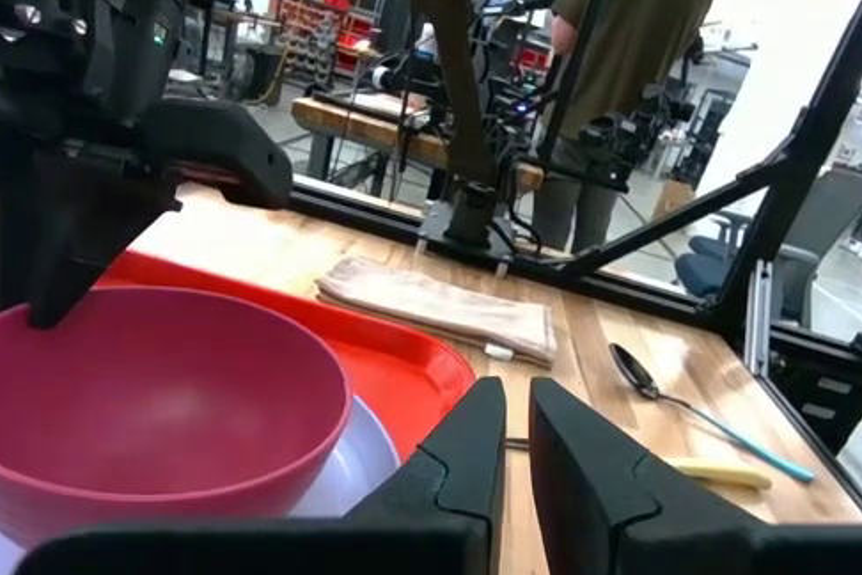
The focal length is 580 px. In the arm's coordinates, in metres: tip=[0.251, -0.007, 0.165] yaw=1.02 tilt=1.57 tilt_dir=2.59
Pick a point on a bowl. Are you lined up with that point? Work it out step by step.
Bowl: at (149, 412)
Where the gripper would land, going straight down: below the picture
Error right in the picture: about -0.142 m
Error up in the picture: about 0.161 m
Picture right, in the arm's axes = (cos(yaw), sin(yaw)) = (cos(1.02), sin(1.02)) = (0.523, 0.852)
Picture up, in the arm's axes = (-sin(yaw), cos(yaw)) = (-0.852, 0.523)
Move = error right * picture right + error up * picture up = -0.142 * (0.523, 0.852) + 0.161 * (-0.852, 0.523) = (-0.211, -0.037) m
Goal = tip + move = (0.251, -0.007) + (-0.211, -0.037) = (0.040, -0.044) m
Length of the move = sqrt((-0.211)^2 + (-0.037)^2) = 0.214 m
Lined up (within 0.02 m)? 0.214 >= 0.02, so no
